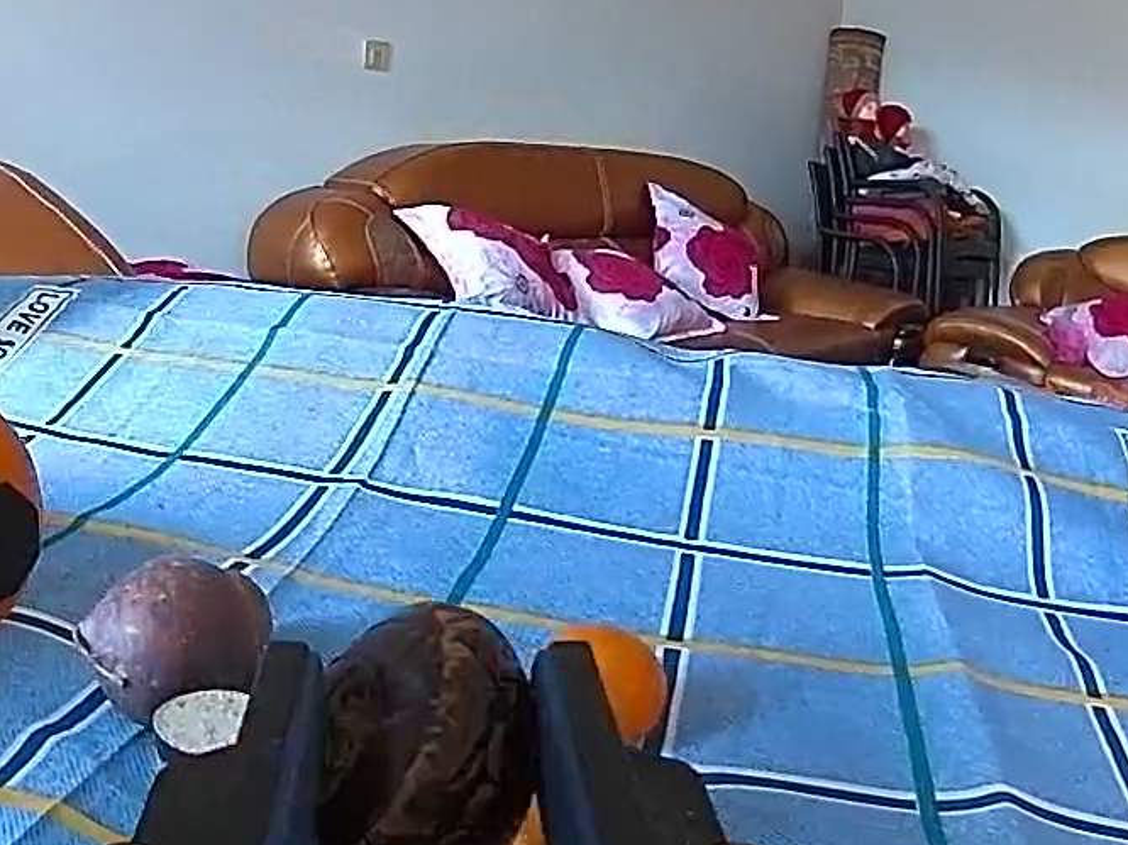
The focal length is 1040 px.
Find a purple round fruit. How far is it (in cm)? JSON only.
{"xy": [173, 635], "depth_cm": 25.8}
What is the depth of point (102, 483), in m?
0.45
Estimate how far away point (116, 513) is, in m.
0.41
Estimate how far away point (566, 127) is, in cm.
340.6
